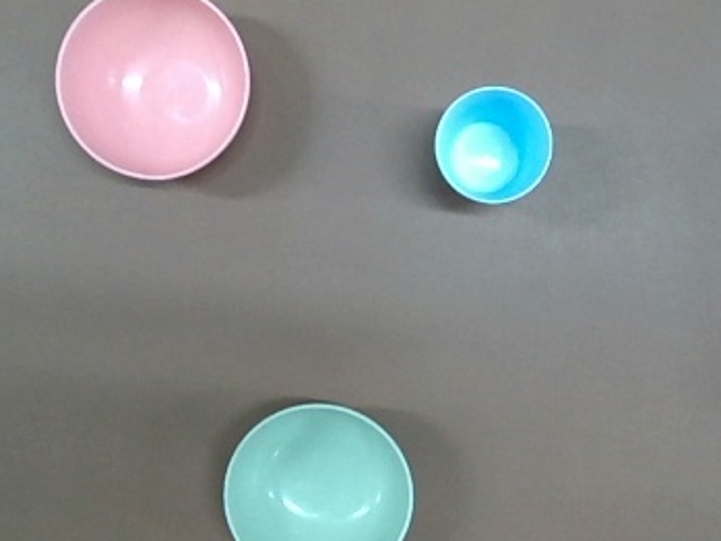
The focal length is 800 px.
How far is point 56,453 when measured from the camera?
636 millimetres

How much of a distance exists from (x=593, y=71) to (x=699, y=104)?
0.084m

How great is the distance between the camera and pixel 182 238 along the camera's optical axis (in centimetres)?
62.5

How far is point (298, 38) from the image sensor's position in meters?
0.614

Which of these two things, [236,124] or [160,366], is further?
[160,366]

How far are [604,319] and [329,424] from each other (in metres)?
0.226

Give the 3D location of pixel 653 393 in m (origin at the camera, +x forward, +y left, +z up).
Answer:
(0.599, -0.227, -0.095)

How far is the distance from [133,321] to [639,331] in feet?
1.278

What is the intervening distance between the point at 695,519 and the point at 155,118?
1.688 feet

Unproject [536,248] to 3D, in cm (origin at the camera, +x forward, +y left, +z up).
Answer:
(60.4, -13.4, 1.6)

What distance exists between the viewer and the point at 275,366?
0.623m

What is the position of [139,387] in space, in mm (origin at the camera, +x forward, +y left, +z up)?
(631, 170, -91)

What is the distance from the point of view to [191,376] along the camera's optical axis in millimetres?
628

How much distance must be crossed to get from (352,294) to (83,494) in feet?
0.862

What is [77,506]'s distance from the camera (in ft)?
2.087

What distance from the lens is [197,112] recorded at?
61.0 centimetres

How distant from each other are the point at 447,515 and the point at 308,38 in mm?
382

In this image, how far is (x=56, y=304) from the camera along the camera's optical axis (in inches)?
24.95

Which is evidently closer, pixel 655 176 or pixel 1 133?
pixel 655 176

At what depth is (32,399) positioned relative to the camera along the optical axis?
0.637 metres
